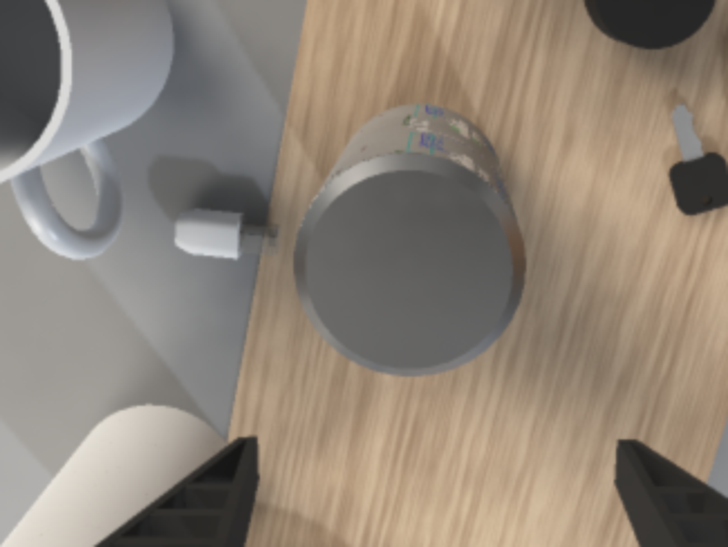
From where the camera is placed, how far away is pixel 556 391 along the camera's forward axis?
408 millimetres

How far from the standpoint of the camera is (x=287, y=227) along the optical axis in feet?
1.303

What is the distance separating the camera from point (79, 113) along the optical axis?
0.295 meters

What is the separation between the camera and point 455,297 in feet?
0.892

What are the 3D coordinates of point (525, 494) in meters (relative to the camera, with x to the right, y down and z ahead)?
(0.069, 0.095, 0.423)

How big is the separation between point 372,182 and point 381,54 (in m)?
0.125

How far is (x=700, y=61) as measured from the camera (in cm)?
36.5

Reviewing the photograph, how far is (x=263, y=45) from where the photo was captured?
14.86 inches

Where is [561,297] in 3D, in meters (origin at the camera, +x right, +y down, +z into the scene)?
(0.080, 0.009, 0.396)

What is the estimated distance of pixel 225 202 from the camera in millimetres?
397

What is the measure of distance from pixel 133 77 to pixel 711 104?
21.7 cm

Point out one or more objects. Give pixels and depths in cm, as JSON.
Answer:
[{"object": "can", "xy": [413, 245], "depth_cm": 26.9}, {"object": "plug", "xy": [225, 234], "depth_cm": 38.6}, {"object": "key", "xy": [697, 171], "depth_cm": 37.3}]

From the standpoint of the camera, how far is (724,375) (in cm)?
40.0
